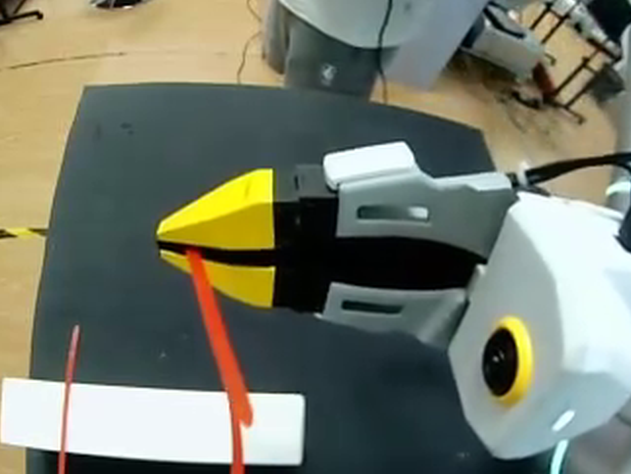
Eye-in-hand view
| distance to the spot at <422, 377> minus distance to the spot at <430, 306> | 331 mm |
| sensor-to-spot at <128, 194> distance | 500 mm |
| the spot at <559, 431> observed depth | 109 mm |
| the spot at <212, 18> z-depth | 1833 mm |
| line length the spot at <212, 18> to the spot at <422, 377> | 1946 mm |
